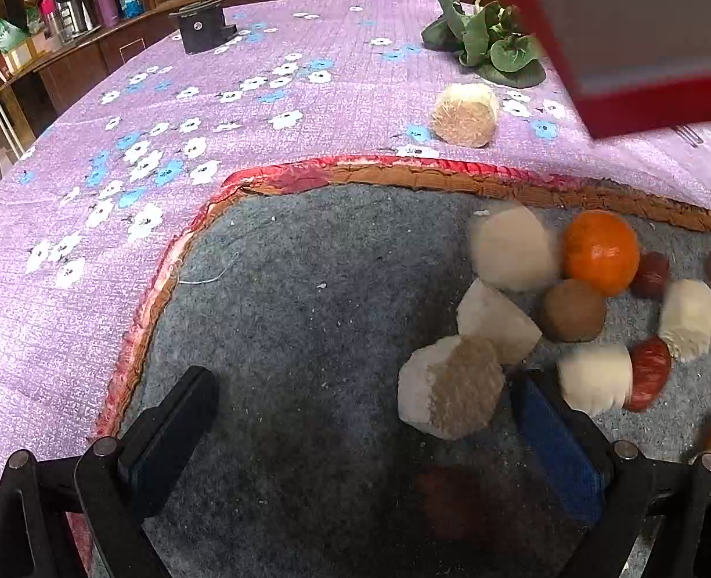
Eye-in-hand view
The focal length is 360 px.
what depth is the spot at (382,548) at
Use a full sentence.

The spot at (382,548) sits 3.3 inches from the camera.

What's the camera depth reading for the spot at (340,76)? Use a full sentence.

The estimated depth of the spot at (340,76) from the camera is 9.8 inches.

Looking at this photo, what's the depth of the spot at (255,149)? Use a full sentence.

The distance from the camera to the spot at (255,149) comes out to 7.7 inches.

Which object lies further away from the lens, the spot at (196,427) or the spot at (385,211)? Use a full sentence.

Between the spot at (196,427) and the spot at (385,211), the more distant from the lens is the spot at (385,211).

